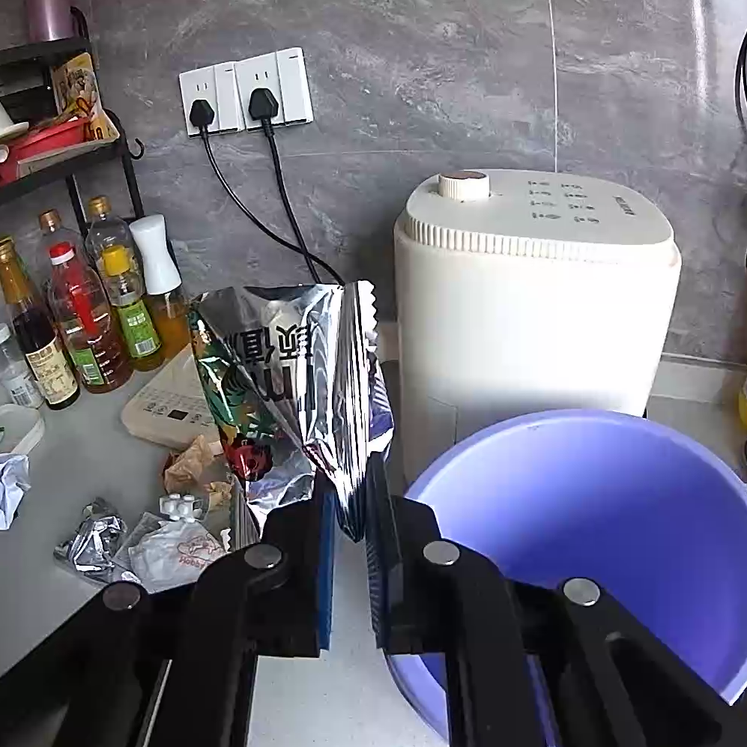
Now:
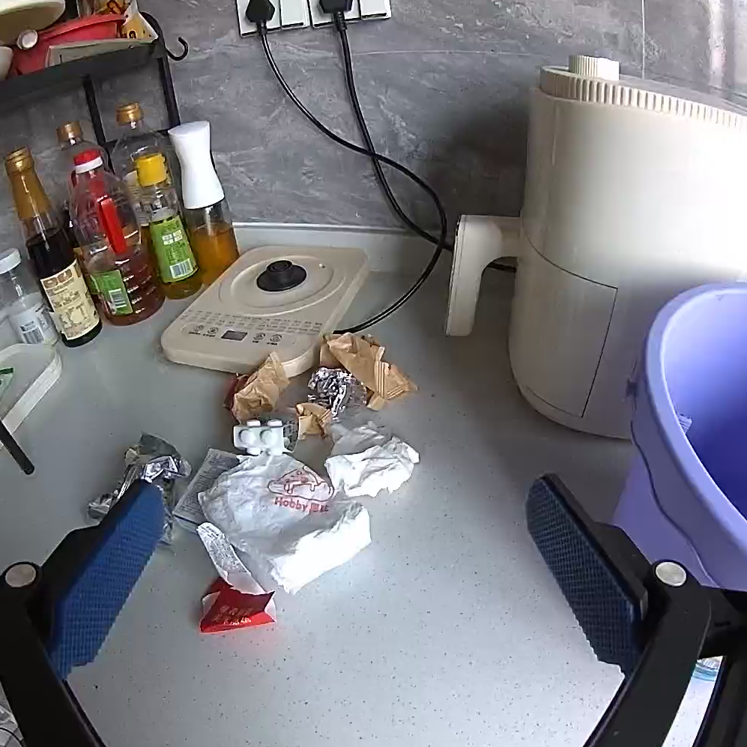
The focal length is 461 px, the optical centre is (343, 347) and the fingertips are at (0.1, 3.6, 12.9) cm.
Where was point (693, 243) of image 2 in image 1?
[533, 369]
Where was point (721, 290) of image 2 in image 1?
[538, 421]
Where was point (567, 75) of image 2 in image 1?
[413, 210]
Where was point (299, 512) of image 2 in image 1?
[197, 569]
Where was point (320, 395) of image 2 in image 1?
[233, 473]
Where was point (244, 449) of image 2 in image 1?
[167, 515]
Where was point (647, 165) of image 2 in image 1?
[476, 304]
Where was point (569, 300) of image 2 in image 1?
[421, 414]
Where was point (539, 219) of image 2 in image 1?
[401, 339]
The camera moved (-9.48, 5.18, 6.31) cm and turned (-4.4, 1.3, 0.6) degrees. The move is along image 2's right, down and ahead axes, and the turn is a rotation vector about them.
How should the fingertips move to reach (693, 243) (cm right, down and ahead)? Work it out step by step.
Same point in image 1: (533, 369)
Lens distortion: too large to triangulate
Depth by eye ≈ 20.4 cm
Right of the camera ≈ 20.2 cm
Down from the camera ≈ -6.0 cm
Offset = (right, down, depth) - fingertips = (20.2, -6.0, 20.4) - (0.1, 3.6, 12.9) = (20.1, -9.6, 7.5) cm
Would the fingertips close on that exact spot? no
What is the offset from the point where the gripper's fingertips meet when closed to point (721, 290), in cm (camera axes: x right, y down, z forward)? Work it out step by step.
Same point in image 1: (538, 421)
Lens distortion: too large to triangulate
Depth by eye ≈ 17.8 cm
Right of the camera ≈ 19.6 cm
Down from the camera ≈ -3.0 cm
Offset = (right, down, depth) - fingertips = (19.6, -3.0, 17.8) - (0.1, 3.6, 12.9) = (19.5, -6.6, 4.9) cm
Would the fingertips close on that exact spot? no
